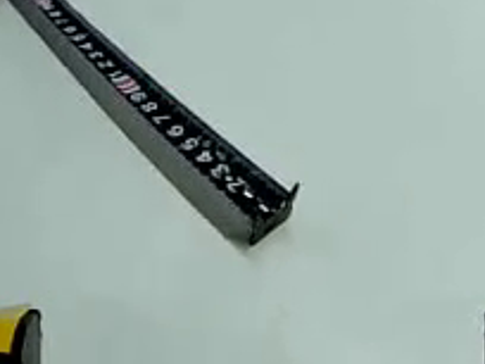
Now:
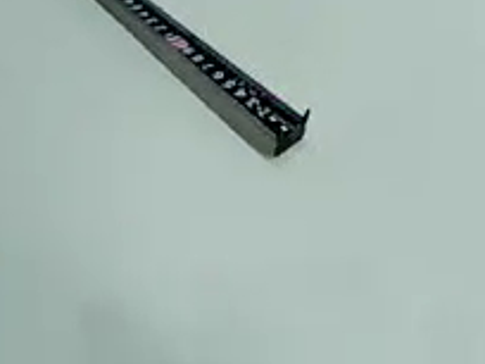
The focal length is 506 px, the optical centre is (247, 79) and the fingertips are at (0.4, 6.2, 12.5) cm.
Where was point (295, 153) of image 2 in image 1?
[276, 241]
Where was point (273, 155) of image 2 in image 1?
[247, 243]
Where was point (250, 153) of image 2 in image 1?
[217, 238]
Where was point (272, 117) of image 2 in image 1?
[246, 192]
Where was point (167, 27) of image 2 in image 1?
[114, 63]
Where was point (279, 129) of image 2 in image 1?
[256, 209]
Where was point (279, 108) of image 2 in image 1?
[257, 179]
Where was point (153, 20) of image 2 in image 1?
[97, 54]
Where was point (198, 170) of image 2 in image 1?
[144, 262]
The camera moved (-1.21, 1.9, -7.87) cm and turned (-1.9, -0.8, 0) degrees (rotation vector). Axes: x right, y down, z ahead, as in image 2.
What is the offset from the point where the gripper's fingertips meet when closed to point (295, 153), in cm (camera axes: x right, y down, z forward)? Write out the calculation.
In image 1: (276, 241)
Lens distortion: small
Without the rotation = (276, 241) rotated by (1.9, 0.8, 0) degrees = (283, 223)
Disparity in y = 223 - 153 = 70 px
Pixels from centre = 223 - 79 = 144 px
Depth = (focal length * move down - pixels from centre * move ahead) / disparity = (506 * 1.9 - 144 * (-7.87)) / 70 = (961.4 - (-1133.28)) / 70 = 2094.68 / 70 = 29.9 cm
Right of the camera = (x - centre x) * depth / focal length = (295 - 247) * 29.9 / 506 = 2.8 cm
Down from the camera = (y - centre y) * depth / focal length = (153 - 79) * 29.9 / 506 = 4.4 cm
From the fingertips = (right, down, depth) - fingertips = (2.8, 4.4, 29.9) - (0.4, 6.2, 12.5) = (2.4, -1.8, 17.4) cm
If I closed now, would that point be between the fingertips? no
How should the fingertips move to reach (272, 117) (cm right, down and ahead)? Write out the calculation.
In image 1: (246, 192)
Lens distortion: small
Without the rotation = (246, 192) rotated by (1.9, 0.8, 0) degrees = (253, 175)
Disparity in y = 175 - 117 = 58 px
Pixels from centre = 175 - 79 = 96 px
Depth = (focal length * move down - pixels from centre * move ahead) / disparity = (506 * 1.9 - 96 * (-7.87)) / 58 = (961.4 - (-755.52)) / 58 = 1716.92 / 58 = 29.6 cm
Right of the camera = (x - centre x) * depth / focal length = (272 - 247) * 29.6 / 506 = 1.5 cm
Down from the camera = (y - centre y) * depth / focal length = (117 - 79) * 29.6 / 506 = 2.2 cm
From the fingertips = (right, down, depth) - fingertips = (1.5, 2.2, 29.6) - (0.4, 6.2, 12.5) = (1.1, -4.0, 17.1) cm
If I closed now, would that point be between the fingertips? no
